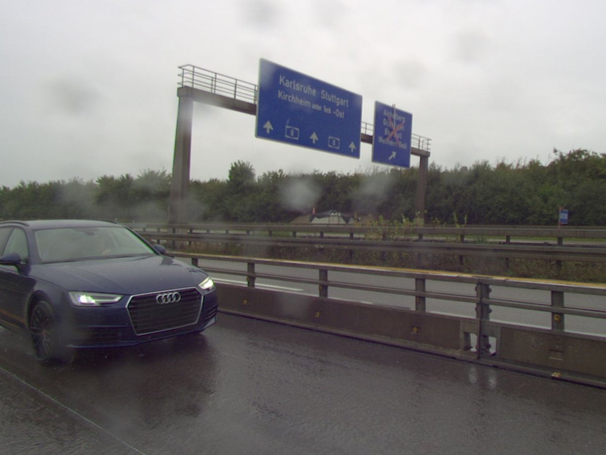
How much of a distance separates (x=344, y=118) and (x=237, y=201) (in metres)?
30.9

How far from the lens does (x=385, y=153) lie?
1431 inches

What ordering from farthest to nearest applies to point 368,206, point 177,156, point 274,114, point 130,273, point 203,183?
point 203,183, point 368,206, point 274,114, point 177,156, point 130,273

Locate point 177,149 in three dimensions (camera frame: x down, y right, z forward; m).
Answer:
(-3.74, -6.10, 25.22)

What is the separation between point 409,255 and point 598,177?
91.4ft

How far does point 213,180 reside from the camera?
7621cm

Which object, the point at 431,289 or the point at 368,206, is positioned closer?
the point at 431,289

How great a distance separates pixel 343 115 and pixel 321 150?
3133 millimetres

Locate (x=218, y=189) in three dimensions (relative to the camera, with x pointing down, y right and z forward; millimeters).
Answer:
(-4787, -10765, 66277)

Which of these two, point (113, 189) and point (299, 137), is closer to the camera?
point (299, 137)

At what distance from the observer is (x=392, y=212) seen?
153 ft

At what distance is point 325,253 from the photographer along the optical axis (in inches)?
681

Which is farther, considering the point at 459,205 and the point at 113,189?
the point at 113,189

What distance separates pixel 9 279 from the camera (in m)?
5.92

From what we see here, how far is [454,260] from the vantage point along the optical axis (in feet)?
44.9

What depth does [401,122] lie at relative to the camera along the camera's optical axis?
1482 inches

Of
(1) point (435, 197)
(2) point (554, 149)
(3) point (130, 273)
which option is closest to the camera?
(3) point (130, 273)

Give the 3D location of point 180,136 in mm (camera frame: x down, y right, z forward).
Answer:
(-4325, -5931, 25135)

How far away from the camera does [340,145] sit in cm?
3275

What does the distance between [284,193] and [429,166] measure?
1794 centimetres

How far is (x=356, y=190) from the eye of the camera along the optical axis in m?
49.3

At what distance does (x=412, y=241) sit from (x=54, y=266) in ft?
33.7

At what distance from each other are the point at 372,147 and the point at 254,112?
10602mm
